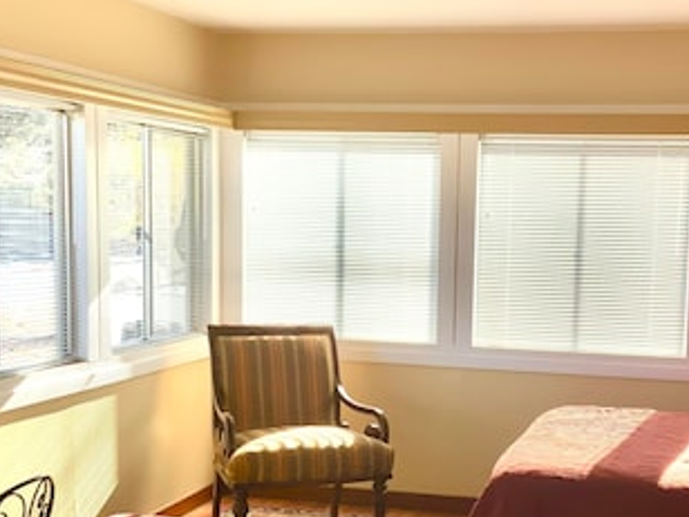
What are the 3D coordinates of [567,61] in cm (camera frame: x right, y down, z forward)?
(109, -96, 555)

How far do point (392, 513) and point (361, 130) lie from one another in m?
1.96

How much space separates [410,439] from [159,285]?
1496 millimetres

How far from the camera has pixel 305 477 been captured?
4.92 metres

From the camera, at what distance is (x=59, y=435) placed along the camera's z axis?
467 cm

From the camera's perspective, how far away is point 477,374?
18.8ft

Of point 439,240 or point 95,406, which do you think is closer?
point 95,406

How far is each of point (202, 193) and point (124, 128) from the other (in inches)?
31.8

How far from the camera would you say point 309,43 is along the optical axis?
5978 mm

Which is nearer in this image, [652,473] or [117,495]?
[652,473]

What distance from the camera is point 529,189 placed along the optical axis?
5679mm

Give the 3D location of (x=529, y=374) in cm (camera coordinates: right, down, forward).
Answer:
(93, 59, 565)

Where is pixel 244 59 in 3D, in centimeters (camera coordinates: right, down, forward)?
(-51, -103, 609)

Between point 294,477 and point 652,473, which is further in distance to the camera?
point 294,477

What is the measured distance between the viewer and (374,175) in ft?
19.5

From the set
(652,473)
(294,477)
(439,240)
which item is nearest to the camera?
(652,473)

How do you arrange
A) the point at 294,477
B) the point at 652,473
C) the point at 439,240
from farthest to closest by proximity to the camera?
the point at 439,240
the point at 294,477
the point at 652,473

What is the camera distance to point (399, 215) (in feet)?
19.4

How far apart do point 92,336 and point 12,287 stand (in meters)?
0.49

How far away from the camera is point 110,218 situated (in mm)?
5154

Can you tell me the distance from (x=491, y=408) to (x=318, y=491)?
3.38ft

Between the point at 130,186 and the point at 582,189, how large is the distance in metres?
2.17

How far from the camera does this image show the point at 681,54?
5.36m
